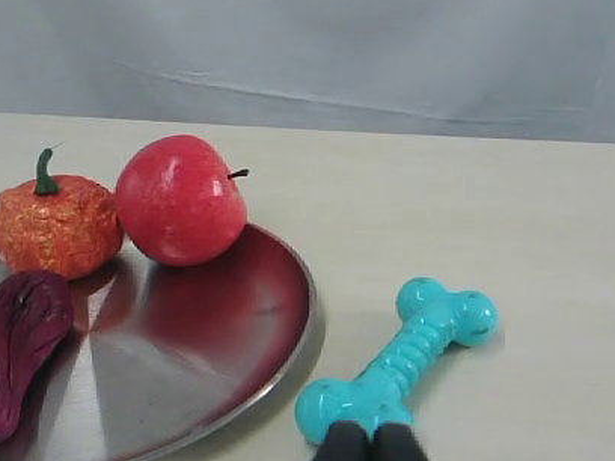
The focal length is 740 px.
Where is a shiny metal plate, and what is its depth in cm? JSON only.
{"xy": [175, 368], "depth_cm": 40.7}
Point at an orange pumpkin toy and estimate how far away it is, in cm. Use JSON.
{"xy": [55, 226], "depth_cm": 45.5}
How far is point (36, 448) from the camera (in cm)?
35.6
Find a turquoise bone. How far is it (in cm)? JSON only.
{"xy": [400, 357], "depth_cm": 37.6}
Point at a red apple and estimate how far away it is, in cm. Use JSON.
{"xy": [181, 199], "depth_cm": 45.2}
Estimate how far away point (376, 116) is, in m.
0.914
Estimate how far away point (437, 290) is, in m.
0.430
